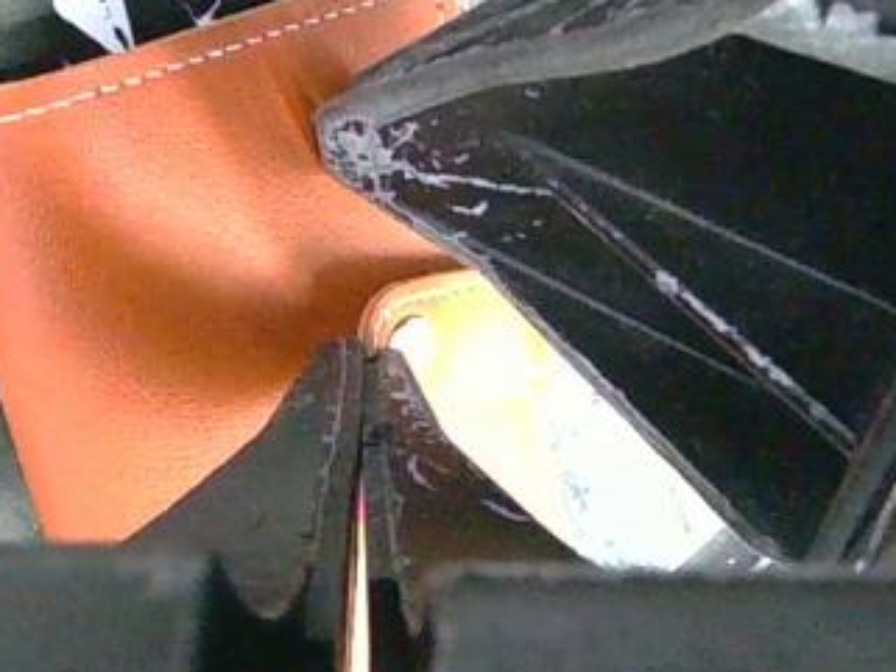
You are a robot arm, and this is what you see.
Need to know: does aligning with the small brown leather-like folding wallet @ column 166, row 255 require a leftward move of the jaws? Write 1 for yes and 0 for no.

1

